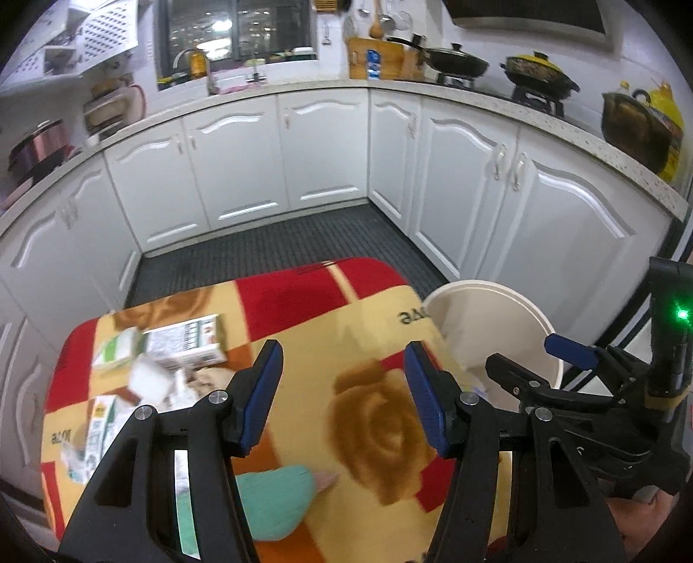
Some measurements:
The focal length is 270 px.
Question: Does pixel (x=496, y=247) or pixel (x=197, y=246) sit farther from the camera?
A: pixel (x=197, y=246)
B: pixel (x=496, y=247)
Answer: A: pixel (x=197, y=246)

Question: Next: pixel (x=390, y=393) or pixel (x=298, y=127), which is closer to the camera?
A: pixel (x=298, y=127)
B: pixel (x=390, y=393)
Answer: B: pixel (x=390, y=393)

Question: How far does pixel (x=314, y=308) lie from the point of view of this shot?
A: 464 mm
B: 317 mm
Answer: B: 317 mm

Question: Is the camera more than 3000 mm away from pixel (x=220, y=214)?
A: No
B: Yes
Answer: A: No

